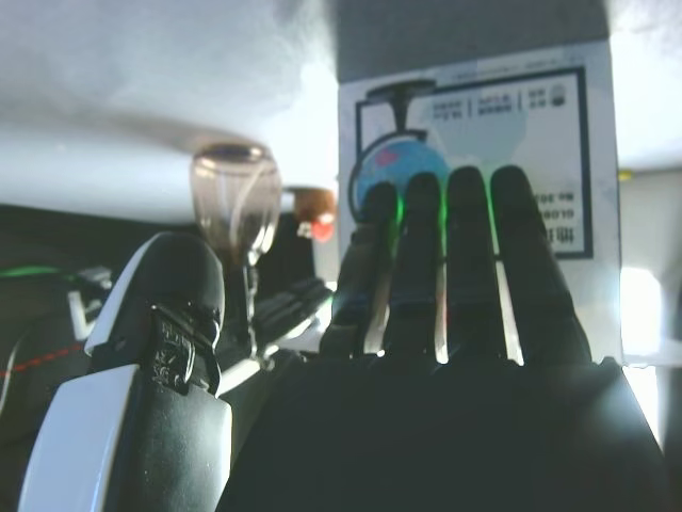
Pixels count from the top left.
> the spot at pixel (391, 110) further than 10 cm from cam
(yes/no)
yes
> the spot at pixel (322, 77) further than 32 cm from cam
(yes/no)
no
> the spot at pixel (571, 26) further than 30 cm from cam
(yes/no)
no
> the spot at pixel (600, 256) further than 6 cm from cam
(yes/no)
yes
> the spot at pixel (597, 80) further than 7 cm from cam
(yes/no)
yes
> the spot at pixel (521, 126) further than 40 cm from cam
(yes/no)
no
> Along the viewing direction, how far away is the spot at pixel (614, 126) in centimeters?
16
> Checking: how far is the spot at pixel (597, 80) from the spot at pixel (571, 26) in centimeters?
3
